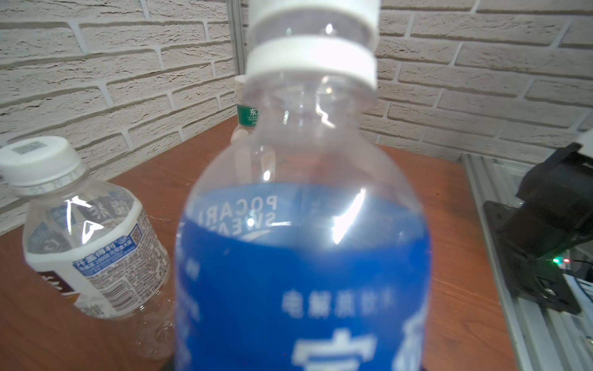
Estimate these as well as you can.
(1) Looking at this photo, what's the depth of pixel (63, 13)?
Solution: roughly 36.1 centimeters
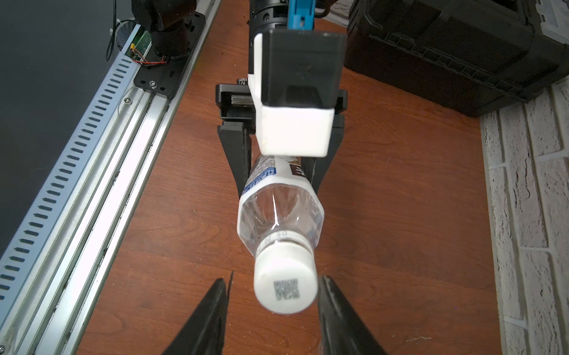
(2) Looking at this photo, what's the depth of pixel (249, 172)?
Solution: roughly 15.7 centimeters
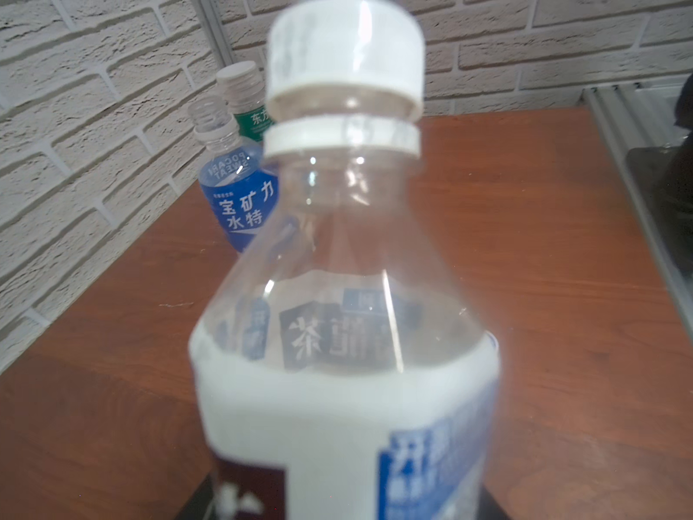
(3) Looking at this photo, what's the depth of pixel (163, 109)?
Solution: roughly 57.9 centimeters
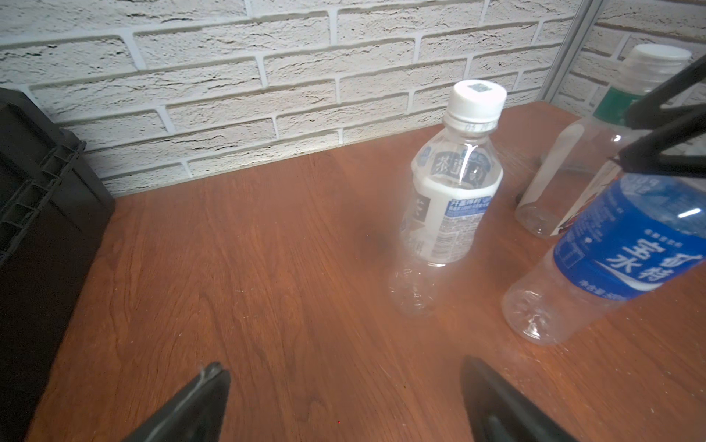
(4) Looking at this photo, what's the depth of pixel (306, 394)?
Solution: roughly 23.9 centimeters
